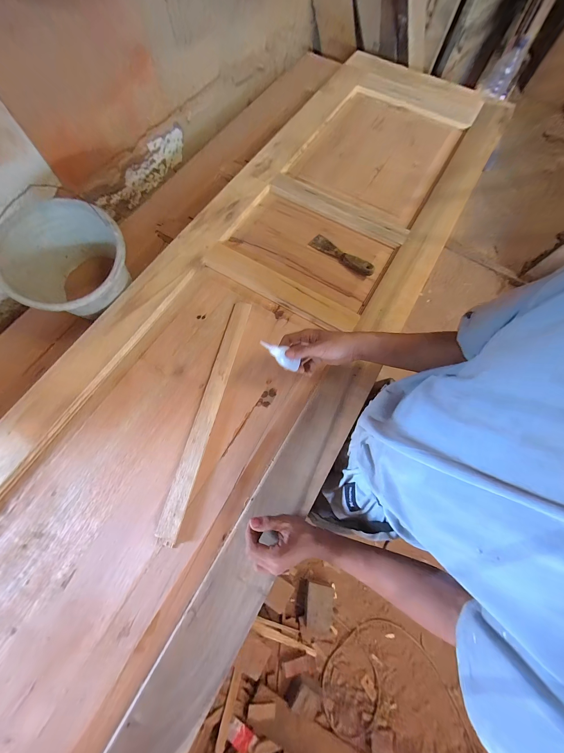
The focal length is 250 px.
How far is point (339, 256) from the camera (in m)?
0.62
